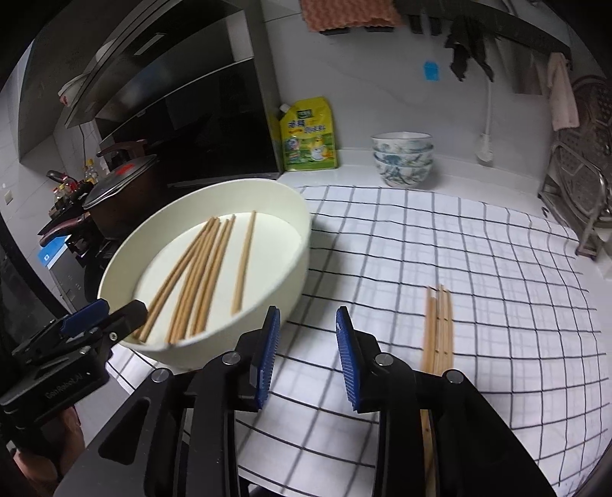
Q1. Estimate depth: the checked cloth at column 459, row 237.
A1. The checked cloth at column 459, row 237 sits about 29.6 centimetres away.

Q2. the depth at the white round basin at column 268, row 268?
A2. Somewhere near 27.6 centimetres.

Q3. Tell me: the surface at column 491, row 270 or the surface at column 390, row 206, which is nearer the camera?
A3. The surface at column 491, row 270, by the look of it.

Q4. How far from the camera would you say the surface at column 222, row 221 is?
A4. Around 36.8 centimetres.

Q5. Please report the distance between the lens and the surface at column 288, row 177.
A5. 52.5 centimetres.

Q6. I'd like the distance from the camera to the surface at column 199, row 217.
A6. Roughly 37.2 centimetres from the viewpoint.

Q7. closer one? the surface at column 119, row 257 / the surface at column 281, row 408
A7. The surface at column 281, row 408 is in front.

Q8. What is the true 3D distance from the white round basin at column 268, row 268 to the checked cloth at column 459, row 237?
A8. 27.7 centimetres or so.

